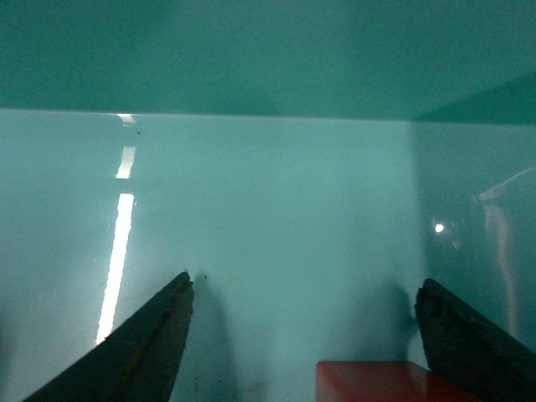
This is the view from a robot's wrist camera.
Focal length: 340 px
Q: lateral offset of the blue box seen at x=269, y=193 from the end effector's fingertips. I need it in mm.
left by 11mm
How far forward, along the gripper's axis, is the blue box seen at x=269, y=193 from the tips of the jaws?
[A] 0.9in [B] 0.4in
A
